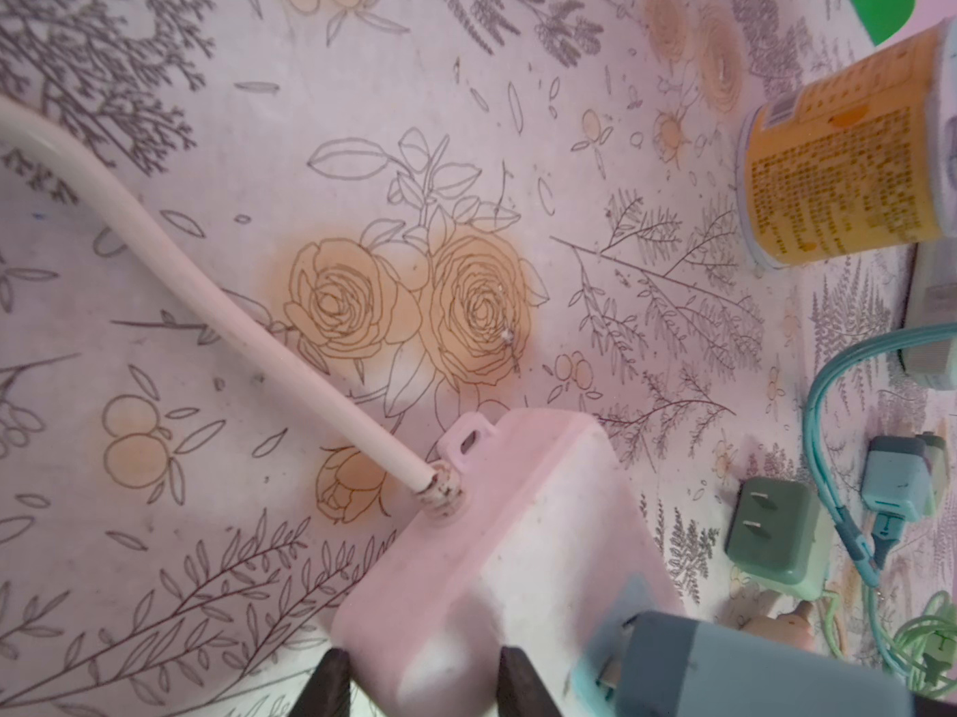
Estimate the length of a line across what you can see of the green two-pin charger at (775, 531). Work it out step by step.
Actual size ≈ 4.7 cm
Edge pixels: (732, 518), (830, 549)
Apparent size = √((830 − 732)² + (549 − 518)²) = 103 px
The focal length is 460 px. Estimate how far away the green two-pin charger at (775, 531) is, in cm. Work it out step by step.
Depth = focal length × actual size ÷ apparent size = 460 × 4.7 ÷ 103 = 21.0 cm
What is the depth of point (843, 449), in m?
0.303
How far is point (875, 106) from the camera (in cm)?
17.0
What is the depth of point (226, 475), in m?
0.095
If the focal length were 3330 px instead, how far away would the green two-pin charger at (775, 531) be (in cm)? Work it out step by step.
Depth = focal length × actual size ÷ apparent size = 3330 × 4.7 ÷ 103 = 152.0 cm
